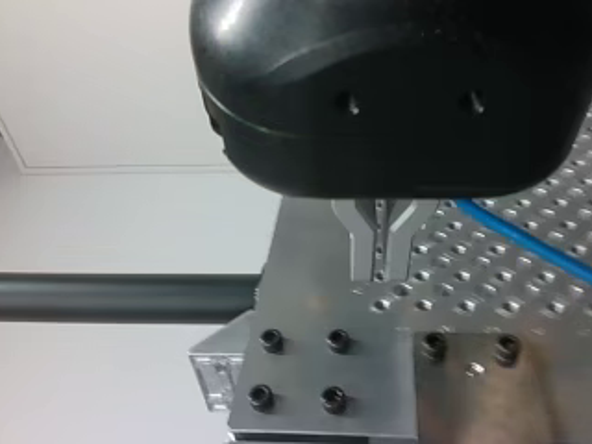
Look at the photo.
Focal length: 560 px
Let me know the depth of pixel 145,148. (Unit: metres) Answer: 1.593
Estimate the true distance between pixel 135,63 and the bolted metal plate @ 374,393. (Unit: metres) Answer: 1.352
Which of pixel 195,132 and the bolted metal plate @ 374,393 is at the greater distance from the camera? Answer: pixel 195,132
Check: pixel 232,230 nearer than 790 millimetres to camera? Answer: No.
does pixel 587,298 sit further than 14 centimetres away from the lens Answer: Yes.
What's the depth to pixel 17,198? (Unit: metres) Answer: 1.613
